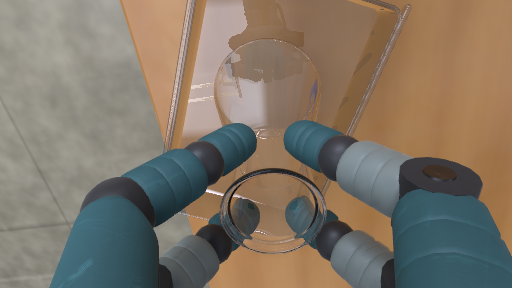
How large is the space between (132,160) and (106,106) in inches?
8.95

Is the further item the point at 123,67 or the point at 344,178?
the point at 123,67

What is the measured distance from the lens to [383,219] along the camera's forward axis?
12.01 inches

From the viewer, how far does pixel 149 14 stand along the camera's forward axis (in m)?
0.226

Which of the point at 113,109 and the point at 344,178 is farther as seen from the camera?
the point at 113,109

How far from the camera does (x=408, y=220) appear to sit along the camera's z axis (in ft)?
0.205

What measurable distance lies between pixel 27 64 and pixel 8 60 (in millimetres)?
62

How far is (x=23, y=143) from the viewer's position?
1142mm

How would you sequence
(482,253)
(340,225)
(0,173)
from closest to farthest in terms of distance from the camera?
(482,253) → (340,225) → (0,173)

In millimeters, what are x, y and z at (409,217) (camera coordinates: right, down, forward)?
(33, 16, 63)

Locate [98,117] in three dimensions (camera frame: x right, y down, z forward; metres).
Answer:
(-0.576, -0.097, 1.086)

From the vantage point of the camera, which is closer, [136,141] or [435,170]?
[435,170]

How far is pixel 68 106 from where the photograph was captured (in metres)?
1.071

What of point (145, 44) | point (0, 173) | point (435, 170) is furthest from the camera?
point (0, 173)

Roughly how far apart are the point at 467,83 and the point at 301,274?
0.834ft

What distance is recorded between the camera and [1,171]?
1201 mm

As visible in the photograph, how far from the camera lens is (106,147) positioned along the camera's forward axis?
1140mm

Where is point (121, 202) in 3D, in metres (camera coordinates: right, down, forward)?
(-0.032, 0.014, 0.070)

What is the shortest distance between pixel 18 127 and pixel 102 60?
449 millimetres

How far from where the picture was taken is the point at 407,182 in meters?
0.072

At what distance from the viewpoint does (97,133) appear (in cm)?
111.5

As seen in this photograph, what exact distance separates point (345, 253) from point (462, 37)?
0.214 metres

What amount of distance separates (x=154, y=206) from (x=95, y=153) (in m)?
1.228
